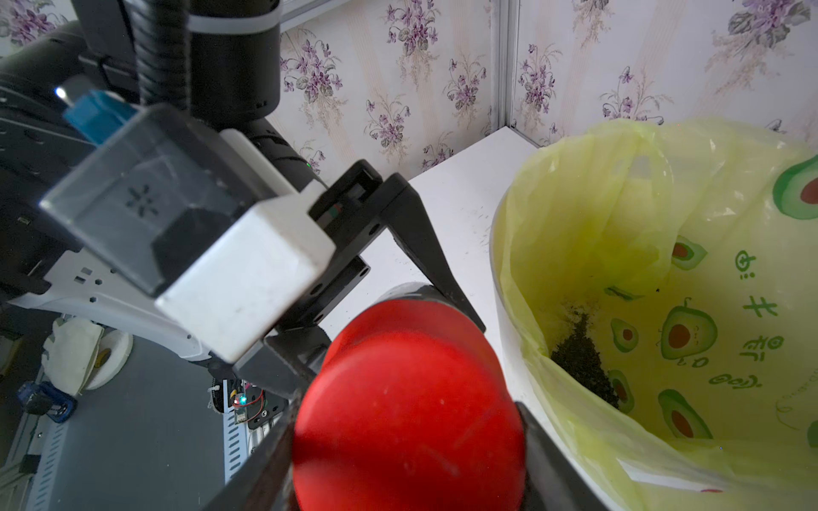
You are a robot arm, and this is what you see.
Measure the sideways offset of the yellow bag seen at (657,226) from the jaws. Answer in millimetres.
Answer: Seen from the wrist camera, the yellow bag seen at (657,226) is offset from the fingertips by 252 mm to the right.
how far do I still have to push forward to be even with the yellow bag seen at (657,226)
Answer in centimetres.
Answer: Projected onto the approach axis, the distance from the fingertips to the yellow bag seen at (657,226) comes to 21.8 cm.
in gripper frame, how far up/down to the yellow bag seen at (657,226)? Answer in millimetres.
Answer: For the arm to point straight at the yellow bag seen at (657,226), its up/down shift in the gripper frame is 21 mm down.
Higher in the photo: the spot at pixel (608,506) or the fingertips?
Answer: The fingertips are higher in the photo.
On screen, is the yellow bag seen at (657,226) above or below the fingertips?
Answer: In the photo, the yellow bag seen at (657,226) is above the fingertips.
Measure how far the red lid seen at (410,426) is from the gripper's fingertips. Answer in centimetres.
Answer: From the end effector fingertips to the red lid seen at (410,426) it is 2.6 cm.
